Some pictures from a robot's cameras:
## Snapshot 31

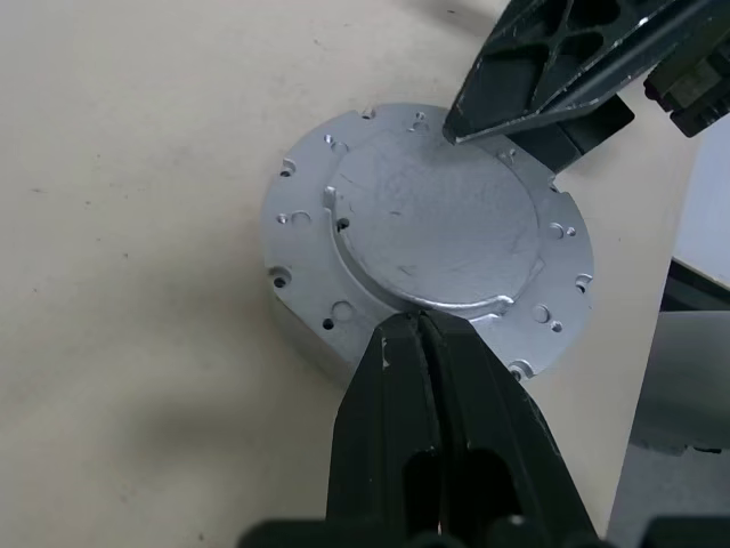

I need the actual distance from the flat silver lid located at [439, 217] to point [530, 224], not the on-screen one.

approx. 0.025 meters

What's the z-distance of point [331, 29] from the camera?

approx. 0.189 meters

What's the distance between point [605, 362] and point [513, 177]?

approx. 0.069 meters

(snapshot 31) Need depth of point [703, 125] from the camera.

approx. 0.128 meters

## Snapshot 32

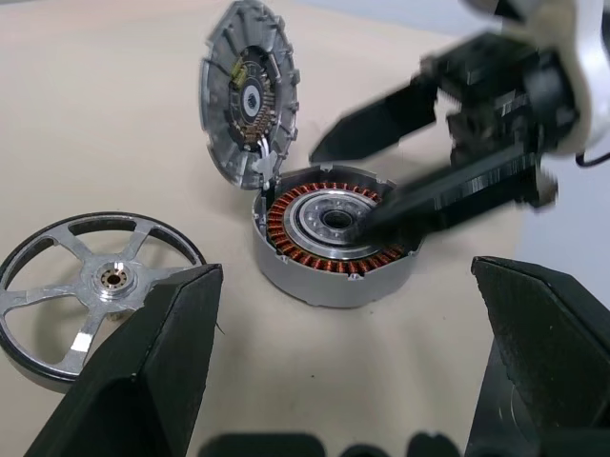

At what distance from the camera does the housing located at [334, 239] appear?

approx. 0.186 meters

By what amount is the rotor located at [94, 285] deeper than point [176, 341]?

approx. 0.076 meters

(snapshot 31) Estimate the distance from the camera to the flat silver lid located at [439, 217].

approx. 0.116 meters

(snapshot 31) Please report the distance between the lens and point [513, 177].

approx. 0.123 meters

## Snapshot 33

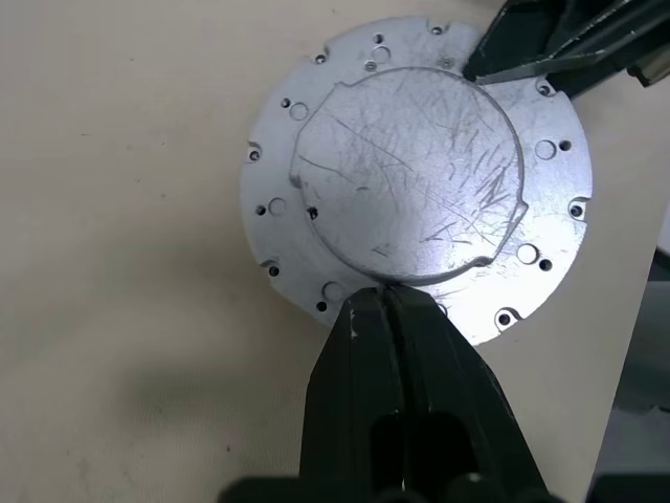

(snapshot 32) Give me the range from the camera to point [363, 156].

approx. 0.214 meters

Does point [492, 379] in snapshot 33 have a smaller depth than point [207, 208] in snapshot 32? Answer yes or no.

yes

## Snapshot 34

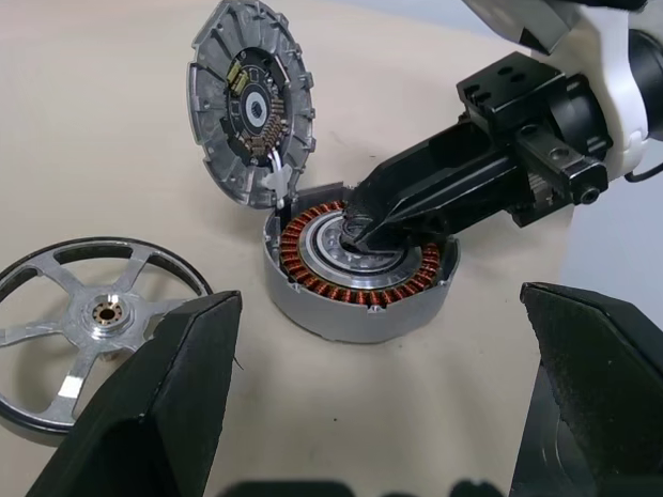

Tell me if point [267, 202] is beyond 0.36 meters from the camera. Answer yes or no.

no

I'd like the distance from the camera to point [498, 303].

approx. 0.207 meters

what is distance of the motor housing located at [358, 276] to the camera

approx. 0.181 meters

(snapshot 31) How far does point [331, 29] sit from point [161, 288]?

approx. 0.131 meters

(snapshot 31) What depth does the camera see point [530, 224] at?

approx. 0.118 meters

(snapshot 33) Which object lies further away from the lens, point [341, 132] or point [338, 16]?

point [338, 16]

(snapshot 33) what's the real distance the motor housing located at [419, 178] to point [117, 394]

approx. 0.098 meters

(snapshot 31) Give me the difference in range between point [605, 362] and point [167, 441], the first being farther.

approx. 0.033 meters

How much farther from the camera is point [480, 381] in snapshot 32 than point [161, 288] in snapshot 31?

0.036 meters

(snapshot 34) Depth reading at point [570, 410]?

approx. 0.082 meters

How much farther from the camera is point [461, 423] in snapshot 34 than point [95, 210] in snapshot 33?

0.034 meters

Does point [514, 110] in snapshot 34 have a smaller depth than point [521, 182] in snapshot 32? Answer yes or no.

no

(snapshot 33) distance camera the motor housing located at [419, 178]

approx. 0.110 meters

